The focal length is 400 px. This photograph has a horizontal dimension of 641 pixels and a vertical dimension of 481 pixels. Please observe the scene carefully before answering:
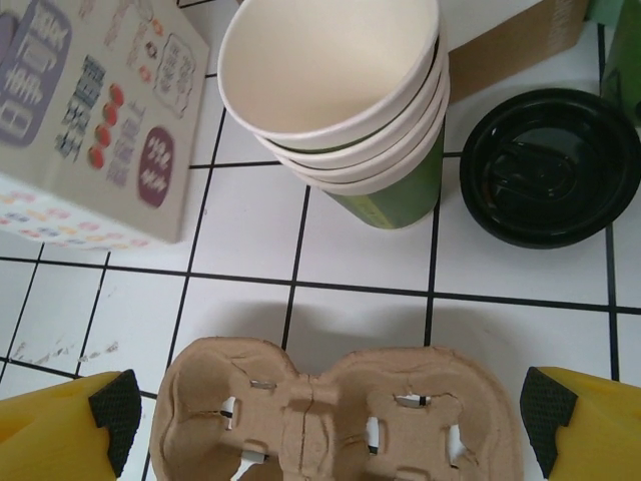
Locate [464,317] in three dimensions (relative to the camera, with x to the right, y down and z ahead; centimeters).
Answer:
(9.0, 4.5, 24.7)

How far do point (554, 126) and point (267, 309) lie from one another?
0.732ft

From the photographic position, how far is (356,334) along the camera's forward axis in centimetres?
26.9

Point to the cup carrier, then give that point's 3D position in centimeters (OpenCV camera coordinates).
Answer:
[240,391], at (-5.7, 10.5, 28.3)

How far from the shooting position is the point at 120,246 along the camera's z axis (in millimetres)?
345

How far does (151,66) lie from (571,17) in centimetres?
30.6

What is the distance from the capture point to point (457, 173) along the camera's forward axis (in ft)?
0.90

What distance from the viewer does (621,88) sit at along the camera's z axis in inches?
8.49

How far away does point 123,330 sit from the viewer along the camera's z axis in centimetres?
34.4

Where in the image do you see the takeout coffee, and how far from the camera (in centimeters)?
(549, 165), 23.0 centimeters

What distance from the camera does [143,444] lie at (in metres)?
0.30

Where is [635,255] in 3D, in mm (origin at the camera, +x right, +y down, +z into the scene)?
(180, 6, 223)

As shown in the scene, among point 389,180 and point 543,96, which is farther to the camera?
point 543,96

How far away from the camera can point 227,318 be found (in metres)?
0.31

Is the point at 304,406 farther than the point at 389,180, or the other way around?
the point at 304,406

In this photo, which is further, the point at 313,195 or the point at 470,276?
the point at 313,195

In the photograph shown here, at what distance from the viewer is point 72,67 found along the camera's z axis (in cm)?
25.4

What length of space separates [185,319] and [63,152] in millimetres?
150

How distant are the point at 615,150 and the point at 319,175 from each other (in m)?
0.16
